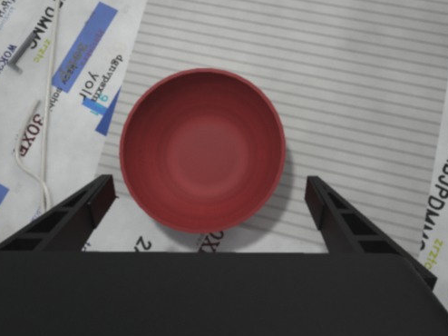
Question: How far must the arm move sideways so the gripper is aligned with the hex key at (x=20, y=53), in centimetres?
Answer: About 19.0 cm left, I think.

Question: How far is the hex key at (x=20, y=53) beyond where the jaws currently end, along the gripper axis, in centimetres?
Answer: Around 16.2 cm to go.

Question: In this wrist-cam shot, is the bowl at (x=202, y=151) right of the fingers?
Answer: No.

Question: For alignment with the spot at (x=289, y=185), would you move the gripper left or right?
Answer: From what I can see, right.

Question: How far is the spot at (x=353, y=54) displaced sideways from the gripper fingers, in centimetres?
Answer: Approximately 12.1 cm right.

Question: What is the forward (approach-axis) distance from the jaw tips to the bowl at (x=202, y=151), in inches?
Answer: Around 3.8 in forward.

